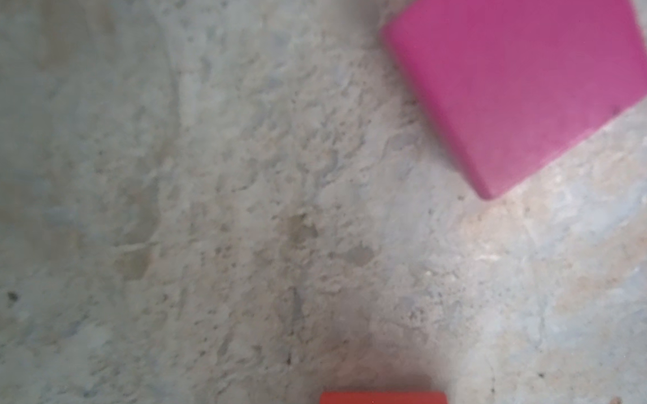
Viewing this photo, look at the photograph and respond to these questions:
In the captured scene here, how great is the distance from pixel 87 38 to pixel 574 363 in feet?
0.396

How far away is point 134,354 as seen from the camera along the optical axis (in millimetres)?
92

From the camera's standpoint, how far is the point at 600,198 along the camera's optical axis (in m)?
0.072

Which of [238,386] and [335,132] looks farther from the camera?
[238,386]

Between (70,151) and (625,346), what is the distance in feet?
0.421

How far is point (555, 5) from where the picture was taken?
0.048m

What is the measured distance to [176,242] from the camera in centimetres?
8.1

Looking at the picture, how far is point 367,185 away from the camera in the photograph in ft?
0.245

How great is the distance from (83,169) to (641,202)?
111mm

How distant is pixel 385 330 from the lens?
86 mm

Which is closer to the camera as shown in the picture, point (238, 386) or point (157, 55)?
point (157, 55)

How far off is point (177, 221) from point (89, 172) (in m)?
0.017

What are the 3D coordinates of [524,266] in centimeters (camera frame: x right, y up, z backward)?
(4.5, -1.4, -7.8)

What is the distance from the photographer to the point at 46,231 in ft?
0.271

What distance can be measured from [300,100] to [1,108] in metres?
0.051

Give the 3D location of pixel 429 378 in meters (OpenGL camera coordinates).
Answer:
(0.027, -0.042, -0.090)

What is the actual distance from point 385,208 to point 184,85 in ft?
0.138

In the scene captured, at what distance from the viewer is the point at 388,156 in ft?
0.237

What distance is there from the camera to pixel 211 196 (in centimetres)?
7.8

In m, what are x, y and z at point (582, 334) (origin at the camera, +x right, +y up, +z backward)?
(0.063, -0.031, -0.083)

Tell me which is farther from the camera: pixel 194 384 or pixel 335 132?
pixel 194 384
